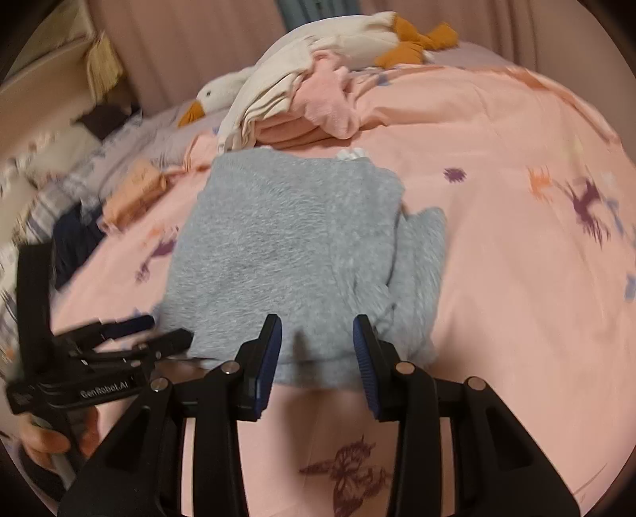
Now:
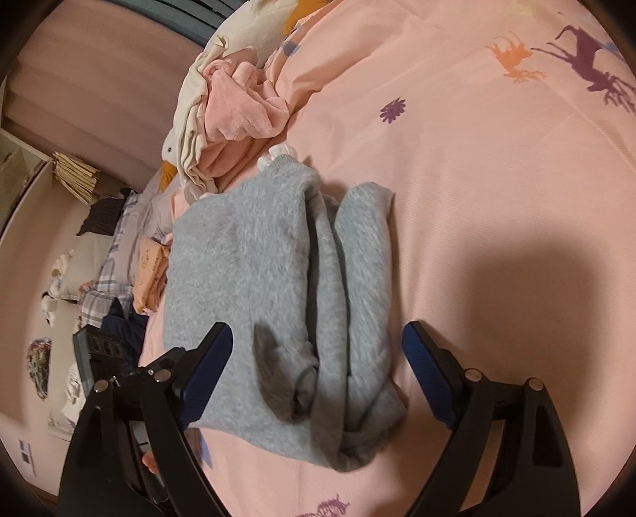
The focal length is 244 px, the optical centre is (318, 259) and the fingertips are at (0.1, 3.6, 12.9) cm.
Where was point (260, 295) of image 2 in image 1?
[342, 246]
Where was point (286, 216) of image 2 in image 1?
[389, 201]
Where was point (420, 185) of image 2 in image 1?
[465, 228]
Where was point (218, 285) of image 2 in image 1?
[290, 225]
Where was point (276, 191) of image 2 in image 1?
[381, 182]
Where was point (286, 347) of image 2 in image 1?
[374, 285]
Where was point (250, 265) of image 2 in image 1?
[337, 222]
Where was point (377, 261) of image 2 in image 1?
[441, 254]
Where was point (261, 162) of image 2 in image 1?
[343, 152]
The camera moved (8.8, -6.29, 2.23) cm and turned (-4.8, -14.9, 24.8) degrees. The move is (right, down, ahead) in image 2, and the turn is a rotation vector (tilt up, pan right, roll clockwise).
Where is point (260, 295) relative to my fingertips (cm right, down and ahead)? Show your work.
Match in image 1: (342, 246)
Lens distortion: small
With the camera's turn undone = (342, 246) rotated by (4.8, 14.9, -24.8) degrees = (395, 201)
Disparity in x = 395 - 260 = 135 px
Pixels from centre = 395 - 318 = 77 px
Depth = (focal length · move right - pixels from centre · move ahead) / disparity = (244 · 8.8 - 77 · 2.23) / 135 = (2147.2 - 171.71) / 135 = 1975.49 / 135 = 14.6 cm
Right of the camera = (x - centre x) · depth / focal length = (260 - 318) · 14.6 / 244 = -3.5 cm
Down from the camera = (y - centre y) · depth / focal length = (295 - 259) · 14.6 / 244 = 2.2 cm
From the fingertips = (right, down, depth) - fingertips = (-3.5, 2.2, 14.6) - (0.1, 3.6, 12.9) = (-3.6, -1.4, 1.7) cm
Between the fingers? no
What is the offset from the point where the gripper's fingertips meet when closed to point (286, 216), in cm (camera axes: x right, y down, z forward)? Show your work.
Match in image 1: (389, 201)
Lens distortion: small
With the camera's turn undone = (389, 201) rotated by (4.8, 14.9, -24.8) degrees = (425, 129)
Disparity in x = 425 - 286 = 139 px
Pixels from centre = 425 - 318 = 107 px
Depth = (focal length · move right - pixels from centre · move ahead) / disparity = (244 · 8.8 - 107 · 2.23) / 139 = (2147.2 - 238.61) / 139 = 1908.59 / 139 = 13.7 cm
Right of the camera = (x - centre x) · depth / focal length = (286 - 318) · 13.7 / 244 = -1.8 cm
Down from the camera = (y - centre y) · depth / focal length = (216 - 259) · 13.7 / 244 = -2.4 cm
From the fingertips = (right, down, depth) - fingertips = (-1.8, -2.4, 13.7) - (0.1, 3.6, 12.9) = (-1.9, -6.0, 0.8) cm
Between the fingers? no
